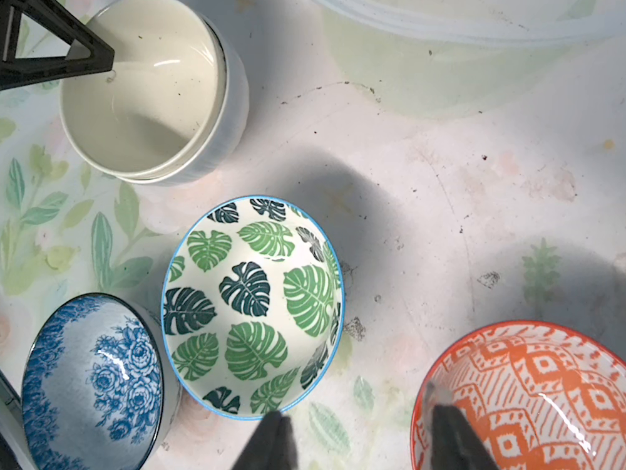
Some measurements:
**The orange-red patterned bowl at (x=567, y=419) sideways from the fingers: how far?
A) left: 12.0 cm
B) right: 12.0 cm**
B) right: 12.0 cm

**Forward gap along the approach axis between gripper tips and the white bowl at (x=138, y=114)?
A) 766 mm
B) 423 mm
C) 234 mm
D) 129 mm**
C) 234 mm

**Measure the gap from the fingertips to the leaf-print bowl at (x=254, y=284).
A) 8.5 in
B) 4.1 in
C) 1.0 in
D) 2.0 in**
A) 8.5 in

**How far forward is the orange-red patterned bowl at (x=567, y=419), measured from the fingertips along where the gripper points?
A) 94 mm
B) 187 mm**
A) 94 mm

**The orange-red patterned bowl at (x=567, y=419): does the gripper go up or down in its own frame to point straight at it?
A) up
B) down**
B) down

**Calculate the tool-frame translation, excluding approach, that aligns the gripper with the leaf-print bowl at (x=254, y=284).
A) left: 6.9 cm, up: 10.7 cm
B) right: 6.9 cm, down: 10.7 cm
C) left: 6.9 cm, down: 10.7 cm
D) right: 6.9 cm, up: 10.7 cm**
C) left: 6.9 cm, down: 10.7 cm

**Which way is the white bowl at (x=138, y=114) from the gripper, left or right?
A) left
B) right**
A) left

